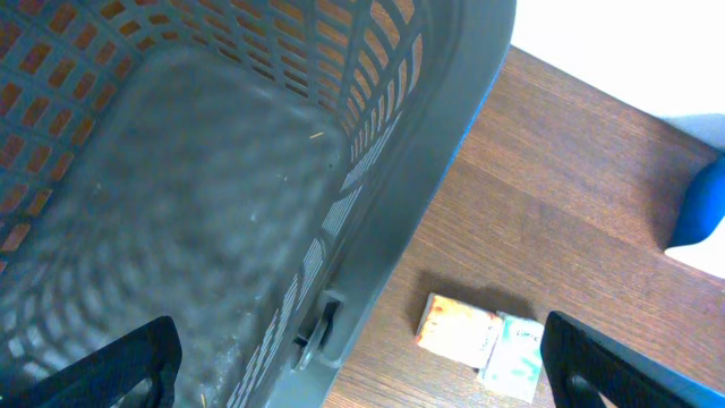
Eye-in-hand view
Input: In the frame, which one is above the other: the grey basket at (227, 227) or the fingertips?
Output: the grey basket at (227, 227)
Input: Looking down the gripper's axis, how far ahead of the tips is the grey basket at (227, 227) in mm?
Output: 248
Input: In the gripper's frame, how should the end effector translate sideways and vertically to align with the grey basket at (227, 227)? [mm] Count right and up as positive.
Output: (-137, -109)
